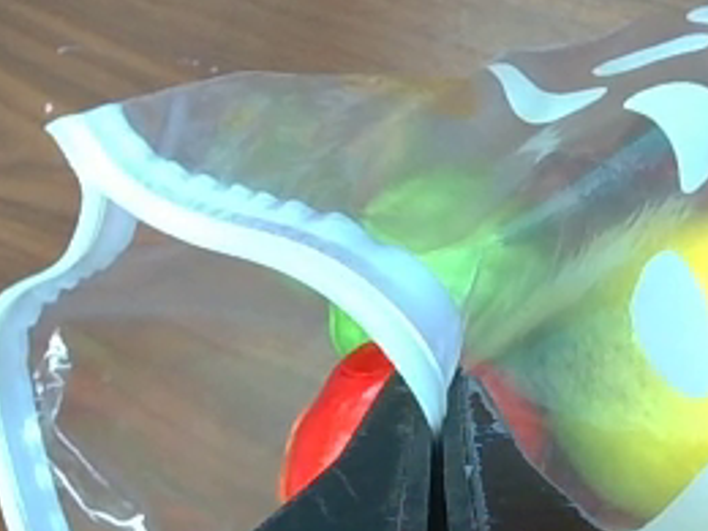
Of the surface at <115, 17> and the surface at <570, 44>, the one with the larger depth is the surface at <115, 17>.
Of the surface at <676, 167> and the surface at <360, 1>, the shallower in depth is the surface at <676, 167>.
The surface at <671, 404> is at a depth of 18.6 cm.
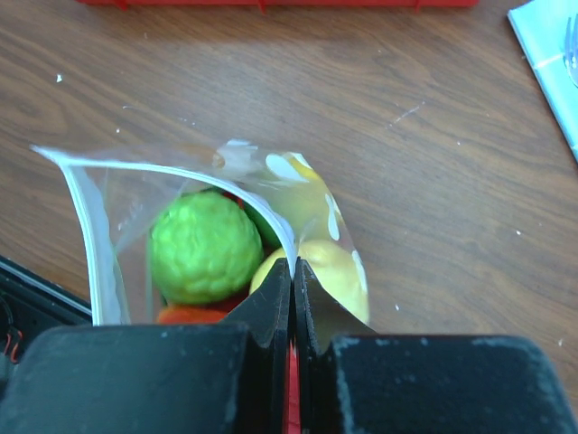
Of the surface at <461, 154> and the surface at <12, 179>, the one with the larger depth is the surface at <12, 179>.
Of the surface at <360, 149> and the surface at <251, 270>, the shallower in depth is the surface at <251, 270>.
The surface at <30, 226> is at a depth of 40.6 cm.
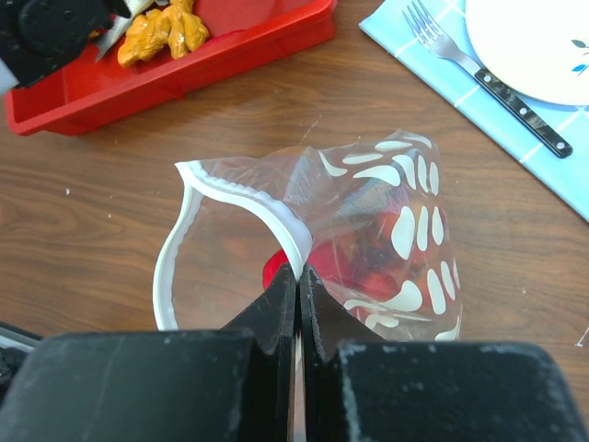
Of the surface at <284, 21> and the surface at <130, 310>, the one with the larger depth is the surface at <130, 310>.
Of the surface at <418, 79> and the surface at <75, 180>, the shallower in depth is the surface at <418, 79>.
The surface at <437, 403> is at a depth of 3.0 cm.
